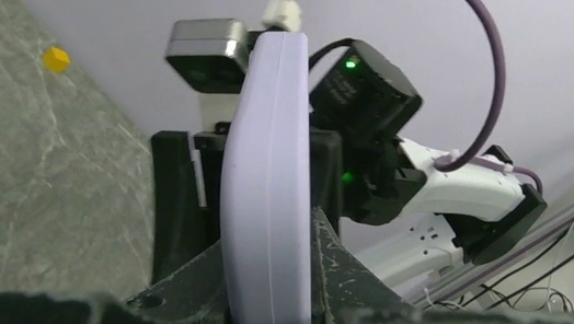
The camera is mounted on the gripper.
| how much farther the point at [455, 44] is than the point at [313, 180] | 20.4 inches |
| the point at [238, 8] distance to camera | 30.4 inches |
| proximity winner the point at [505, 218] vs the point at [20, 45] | the point at [505, 218] |
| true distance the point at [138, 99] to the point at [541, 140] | 28.4 inches |
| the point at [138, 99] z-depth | 33.4 inches |
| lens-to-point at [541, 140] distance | 32.3 inches |
